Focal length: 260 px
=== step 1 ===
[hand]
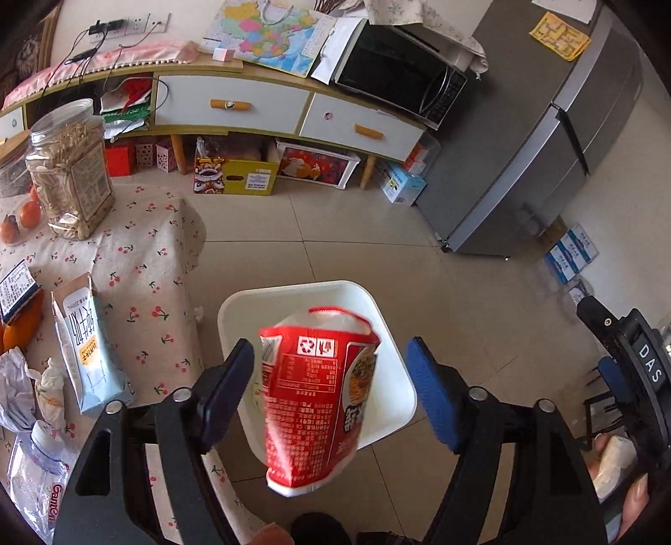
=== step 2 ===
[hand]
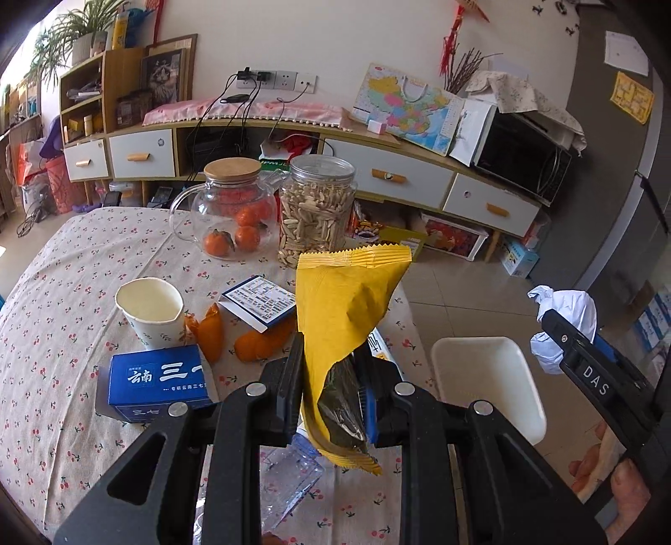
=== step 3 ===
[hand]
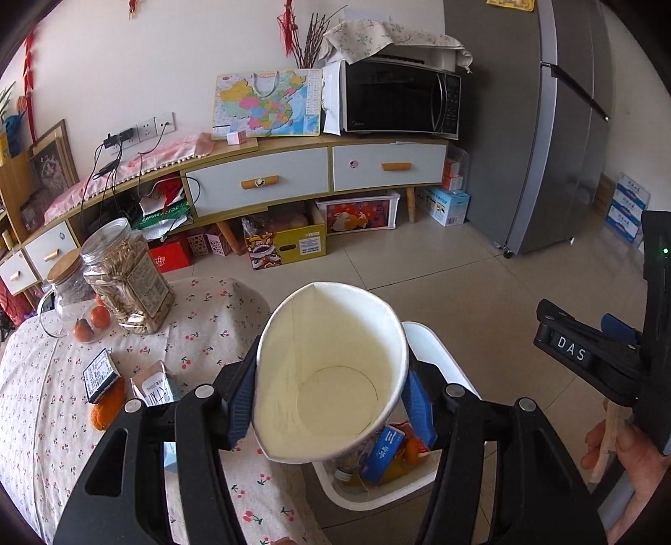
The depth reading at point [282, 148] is 28.6 inches.
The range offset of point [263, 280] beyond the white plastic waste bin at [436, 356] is 19.9 inches.
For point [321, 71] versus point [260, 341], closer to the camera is point [260, 341].
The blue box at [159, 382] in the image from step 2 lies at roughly 7.0 inches from the camera.
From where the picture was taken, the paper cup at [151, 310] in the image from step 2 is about 7.7 inches away.
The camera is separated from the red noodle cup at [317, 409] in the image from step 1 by 4.5 inches.
